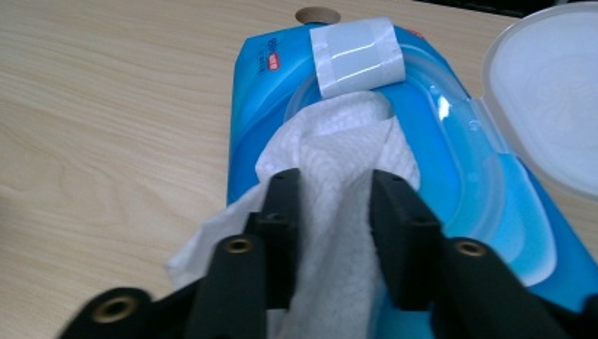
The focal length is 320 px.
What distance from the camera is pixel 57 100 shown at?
0.250 m

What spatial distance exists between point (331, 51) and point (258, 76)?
3.8 centimetres

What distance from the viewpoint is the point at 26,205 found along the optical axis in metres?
0.188

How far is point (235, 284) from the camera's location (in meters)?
0.056

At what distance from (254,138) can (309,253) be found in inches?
2.58

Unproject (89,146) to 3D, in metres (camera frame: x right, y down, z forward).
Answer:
(-0.143, -0.015, 0.218)

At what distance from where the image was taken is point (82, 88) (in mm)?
260

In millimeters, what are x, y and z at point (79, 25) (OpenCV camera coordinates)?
(-226, -148, 328)

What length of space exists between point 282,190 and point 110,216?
14.4 centimetres

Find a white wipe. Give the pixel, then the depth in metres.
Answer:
(337, 135), 0.117 metres

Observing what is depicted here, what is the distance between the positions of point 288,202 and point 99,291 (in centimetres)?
13.2

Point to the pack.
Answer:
(448, 149)

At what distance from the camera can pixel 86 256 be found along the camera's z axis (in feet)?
0.549

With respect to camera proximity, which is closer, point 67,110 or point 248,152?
point 248,152

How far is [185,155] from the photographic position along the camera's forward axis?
0.699 ft

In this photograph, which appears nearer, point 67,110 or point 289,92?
point 289,92

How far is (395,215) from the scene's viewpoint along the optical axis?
0.248 ft

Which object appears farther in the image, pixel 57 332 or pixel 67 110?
pixel 67 110

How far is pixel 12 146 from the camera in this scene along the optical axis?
0.713 ft
